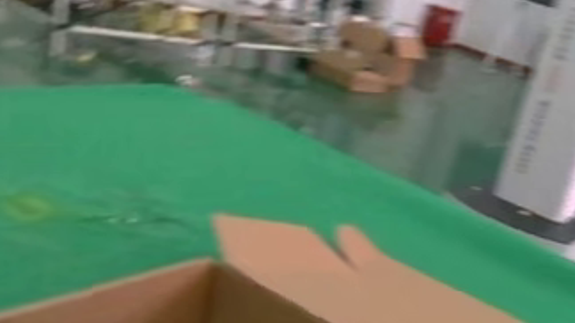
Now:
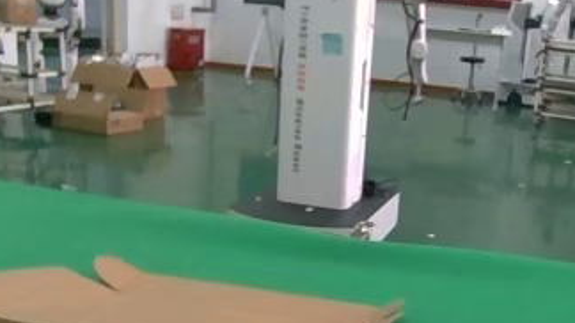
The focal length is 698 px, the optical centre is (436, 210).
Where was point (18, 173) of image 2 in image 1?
[268, 107]
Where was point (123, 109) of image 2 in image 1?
[372, 70]
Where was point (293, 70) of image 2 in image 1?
[545, 70]
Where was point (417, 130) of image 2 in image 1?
out of view
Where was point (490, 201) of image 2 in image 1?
out of view
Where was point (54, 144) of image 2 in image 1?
[304, 88]
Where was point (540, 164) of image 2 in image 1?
out of view
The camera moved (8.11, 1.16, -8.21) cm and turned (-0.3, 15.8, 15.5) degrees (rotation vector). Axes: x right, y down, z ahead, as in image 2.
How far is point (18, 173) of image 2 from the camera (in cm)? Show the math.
Match in image 1: (268, 107)
Lens distortion: small
Without the rotation = (268, 107) rotated by (0.3, -15.8, -15.5) degrees = (20, 173)
Shift in x = 20 − 18 = 2 px, too small to triangulate
Estimated depth ≈ 366.7 cm
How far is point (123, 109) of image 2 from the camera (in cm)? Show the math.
Match in image 1: (372, 70)
Lens distortion: small
Without the rotation = (372, 70) rotated by (0.3, -15.8, -15.5) degrees = (130, 107)
Shift in x = 130 − 123 = 7 px, too small to triangulate
Estimated depth ≈ 479.6 cm
